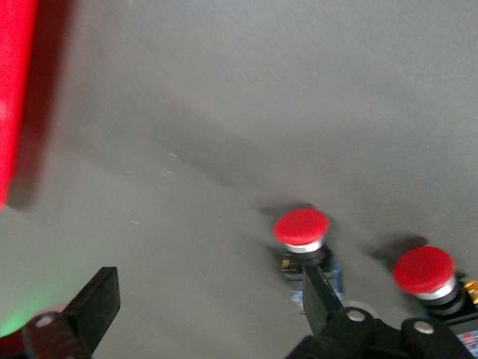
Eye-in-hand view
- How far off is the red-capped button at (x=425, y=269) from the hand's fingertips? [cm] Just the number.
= 14.7
